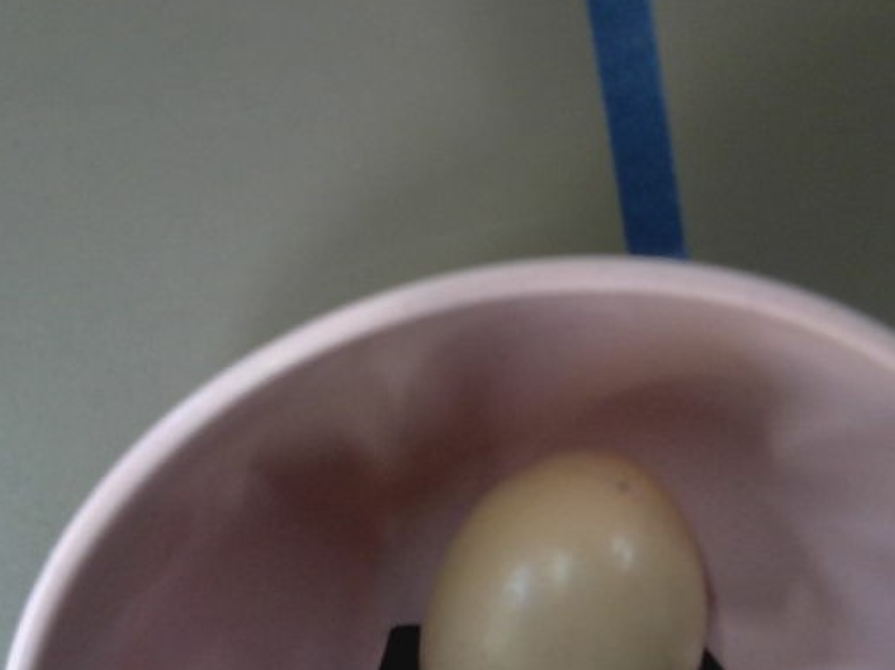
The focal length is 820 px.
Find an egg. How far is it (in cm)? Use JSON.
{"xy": [566, 621], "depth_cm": 11.7}
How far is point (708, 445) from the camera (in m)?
0.137
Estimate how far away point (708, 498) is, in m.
0.144
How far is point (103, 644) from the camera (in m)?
0.110
